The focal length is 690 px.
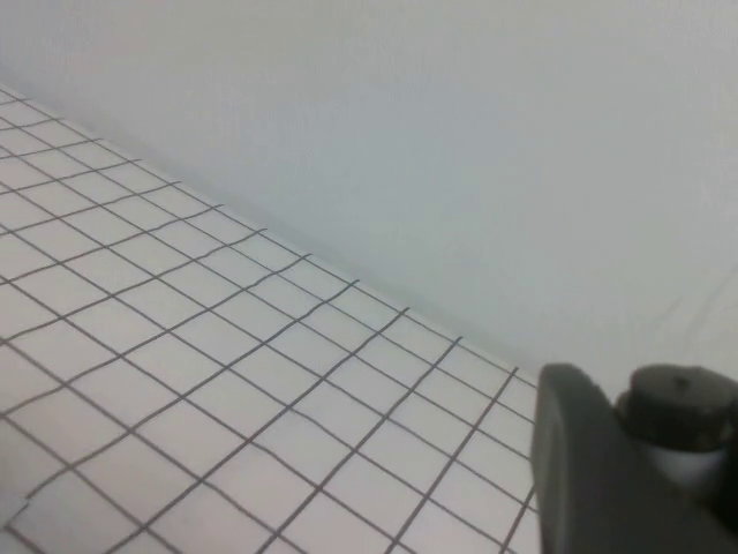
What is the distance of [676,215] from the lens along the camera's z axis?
1.483 feet

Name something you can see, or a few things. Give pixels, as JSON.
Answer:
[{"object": "marker", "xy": [683, 413]}]

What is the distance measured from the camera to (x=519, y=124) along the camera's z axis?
48.0cm

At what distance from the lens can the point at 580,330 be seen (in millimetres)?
511

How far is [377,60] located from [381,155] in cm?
7.0

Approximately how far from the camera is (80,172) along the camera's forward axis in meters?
0.615

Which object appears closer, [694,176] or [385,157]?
[694,176]

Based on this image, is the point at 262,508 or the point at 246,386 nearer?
the point at 262,508

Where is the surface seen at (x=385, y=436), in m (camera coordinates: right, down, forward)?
(0.016, 0.093, 0.428)

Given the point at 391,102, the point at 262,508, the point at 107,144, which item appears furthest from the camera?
the point at 107,144

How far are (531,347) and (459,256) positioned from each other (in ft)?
0.291

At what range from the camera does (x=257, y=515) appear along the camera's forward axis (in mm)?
350

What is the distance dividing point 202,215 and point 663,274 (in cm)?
37.3

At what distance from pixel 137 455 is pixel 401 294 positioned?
0.903 ft

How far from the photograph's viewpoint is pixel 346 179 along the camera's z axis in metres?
0.568

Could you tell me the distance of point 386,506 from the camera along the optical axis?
0.379 meters

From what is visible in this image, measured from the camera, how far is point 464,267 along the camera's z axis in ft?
1.775

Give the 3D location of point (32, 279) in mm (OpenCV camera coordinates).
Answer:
(-216, -3, 464)
